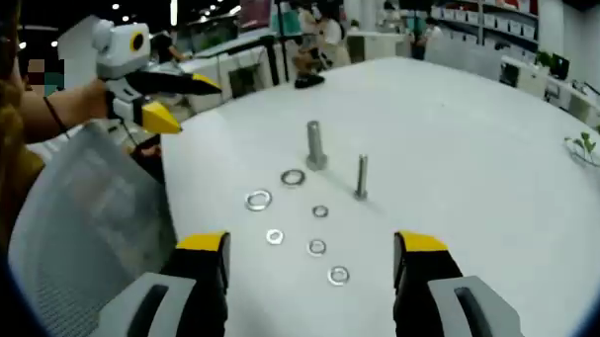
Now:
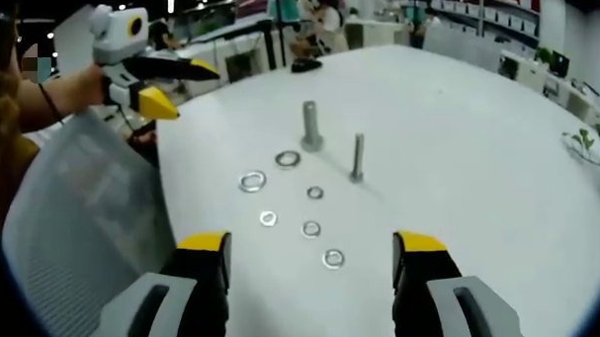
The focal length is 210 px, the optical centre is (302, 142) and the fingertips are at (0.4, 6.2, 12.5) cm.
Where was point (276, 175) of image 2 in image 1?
[281, 193]
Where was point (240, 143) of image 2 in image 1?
[245, 161]
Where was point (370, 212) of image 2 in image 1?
[374, 230]
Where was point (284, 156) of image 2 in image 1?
[289, 175]
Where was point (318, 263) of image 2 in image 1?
[324, 279]
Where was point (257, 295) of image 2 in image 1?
[258, 303]
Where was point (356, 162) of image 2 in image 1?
[360, 181]
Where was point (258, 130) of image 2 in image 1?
[263, 148]
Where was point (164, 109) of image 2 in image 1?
[168, 124]
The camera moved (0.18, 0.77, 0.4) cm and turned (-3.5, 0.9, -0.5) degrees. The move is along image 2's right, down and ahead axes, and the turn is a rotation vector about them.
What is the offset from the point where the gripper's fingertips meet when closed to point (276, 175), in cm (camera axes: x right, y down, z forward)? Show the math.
Same point in image 1: (281, 193)
Lens distortion: small
Corrected for the turn = (281, 193) rotated by (3.5, -0.9, 0.5) degrees = (278, 179)
Parallax in y = 179 - 175 = 4 px, too small to triangulate
Depth by eye ≈ 25.4 cm
Right of the camera ≈ -3.3 cm
Down from the camera ≈ 4.0 cm
Offset = (right, down, depth) - fingertips = (-3.3, 4.0, 25.4) - (0.4, 6.2, 12.5) = (-3.7, -2.2, 12.9) cm
If I closed now, would that point be between the fingertips? no
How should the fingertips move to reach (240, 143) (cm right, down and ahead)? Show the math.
Same point in image 1: (245, 161)
Lens distortion: small
Corrected for the turn = (245, 161) rotated by (3.5, -0.9, 0.5) degrees = (242, 148)
Parallax in y = 148 - 143 = 5 px, too small to triangulate
Depth by eye ≈ 32.0 cm
Right of the camera ≈ -9.8 cm
Down from the camera ≈ 0.2 cm
Offset = (right, down, depth) - fingertips = (-9.8, 0.2, 32.0) - (0.4, 6.2, 12.5) = (-10.2, -6.0, 19.5) cm
If I closed now, would that point be between the fingertips? no
